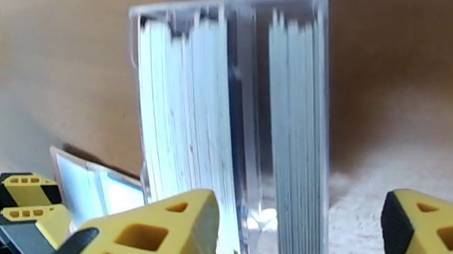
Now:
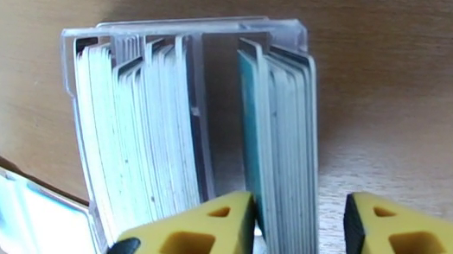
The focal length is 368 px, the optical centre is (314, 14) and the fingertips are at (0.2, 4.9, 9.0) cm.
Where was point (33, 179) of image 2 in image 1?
[115, 168]
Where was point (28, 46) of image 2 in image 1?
[116, 40]
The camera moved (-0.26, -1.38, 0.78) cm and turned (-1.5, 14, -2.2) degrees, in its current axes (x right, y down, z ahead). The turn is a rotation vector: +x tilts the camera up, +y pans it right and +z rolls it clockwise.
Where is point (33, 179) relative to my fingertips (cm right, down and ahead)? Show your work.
In image 1: (115, 168)
Lens distortion: too large to triangulate
Depth ≈ 17.1 cm
Right of the camera ≈ -19.7 cm
Down from the camera ≈ 11.5 cm
From the fingertips = (right, down, depth) - fingertips = (-19.7, 11.5, 17.1) - (0.2, 4.9, 9.0) = (-19.9, 6.6, 8.1) cm
Between the fingers? no
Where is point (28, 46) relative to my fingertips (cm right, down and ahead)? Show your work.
In image 1: (116, 40)
Lens distortion: too large to triangulate
Depth ≈ 16.9 cm
Right of the camera ≈ -17.7 cm
Down from the camera ≈ 2.0 cm
From the fingertips = (right, down, depth) - fingertips = (-17.7, 2.0, 16.9) - (0.2, 4.9, 9.0) = (-17.9, -2.9, 7.9) cm
Between the fingers? no
